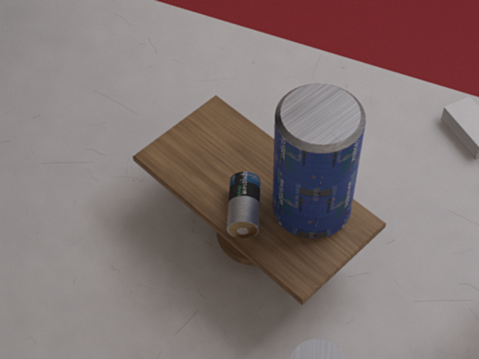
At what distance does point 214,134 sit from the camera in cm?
74.2

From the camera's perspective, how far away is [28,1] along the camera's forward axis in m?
0.959

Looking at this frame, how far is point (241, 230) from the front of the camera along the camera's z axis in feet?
2.176

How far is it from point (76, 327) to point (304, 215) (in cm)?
22.6

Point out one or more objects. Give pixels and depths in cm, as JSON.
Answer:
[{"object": "battery", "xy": [244, 205], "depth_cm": 66.4}]

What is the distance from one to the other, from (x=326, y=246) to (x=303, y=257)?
0.072 ft

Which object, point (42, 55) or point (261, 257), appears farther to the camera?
point (42, 55)

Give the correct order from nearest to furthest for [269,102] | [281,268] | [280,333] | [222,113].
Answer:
1. [281,268]
2. [280,333]
3. [222,113]
4. [269,102]

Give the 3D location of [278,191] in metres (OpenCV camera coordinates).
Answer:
(0.031, 0.009, 0.645)

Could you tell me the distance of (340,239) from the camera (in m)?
0.674

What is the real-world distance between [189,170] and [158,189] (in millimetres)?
87

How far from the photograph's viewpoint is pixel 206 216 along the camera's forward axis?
2.261 ft

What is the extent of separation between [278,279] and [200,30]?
0.376 m

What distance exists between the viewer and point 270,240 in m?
0.674

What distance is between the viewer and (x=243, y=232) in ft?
2.184

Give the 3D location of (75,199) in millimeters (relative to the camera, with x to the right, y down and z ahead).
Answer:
(-157, 19, 790)

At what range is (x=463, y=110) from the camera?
2.699 ft

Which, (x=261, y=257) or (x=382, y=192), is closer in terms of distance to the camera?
(x=261, y=257)
